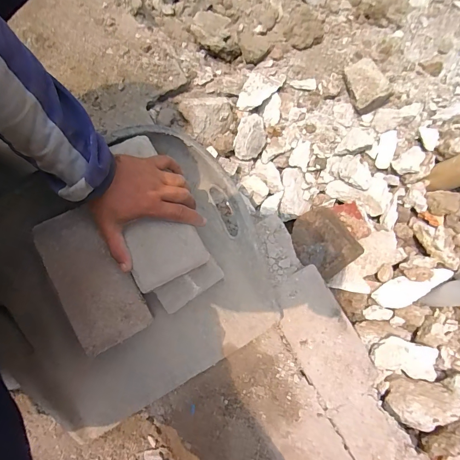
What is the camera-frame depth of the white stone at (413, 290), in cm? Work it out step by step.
Edges: (372, 299), (453, 272)
Actual size parallel to the image plane ≈ 17.0 cm
Size in pixels = √((453 - 372)² + (299 - 272)²) = 85 px
Focal length ≈ 330 px
Distance from the camera = focal length · actual size / size in pixels = 330 · 17.0 / 85 = 66.0 cm
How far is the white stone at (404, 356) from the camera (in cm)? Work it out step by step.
Edges: (370, 352), (435, 367)
Actual size parallel to the image plane ≈ 12.7 cm
Size in pixels = √((435 - 370)² + (367 - 352)²) = 67 px
Distance from the camera = focal length · actual size / size in pixels = 330 · 12.7 / 67 = 62.6 cm
